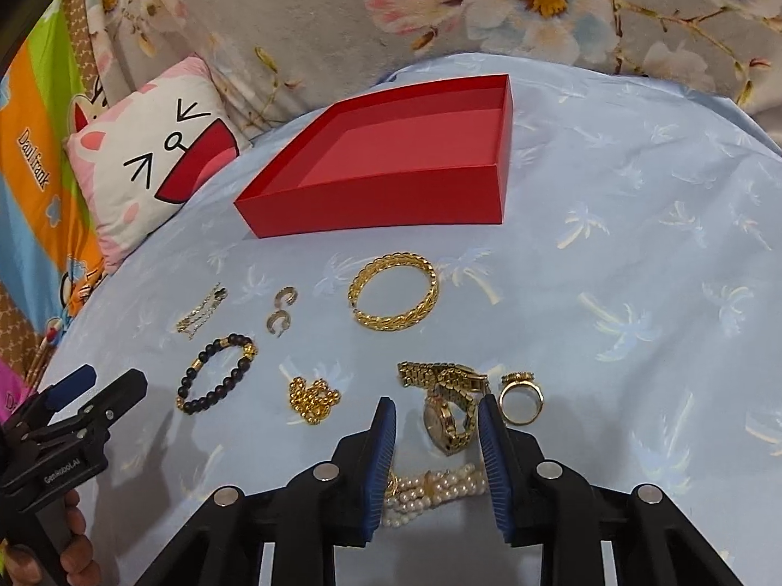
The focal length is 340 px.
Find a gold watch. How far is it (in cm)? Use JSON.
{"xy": [440, 424], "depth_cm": 14.2}
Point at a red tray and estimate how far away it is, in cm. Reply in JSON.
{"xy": [422, 153], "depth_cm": 32.4}
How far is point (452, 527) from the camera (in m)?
0.12
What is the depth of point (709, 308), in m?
0.15
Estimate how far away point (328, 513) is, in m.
0.06
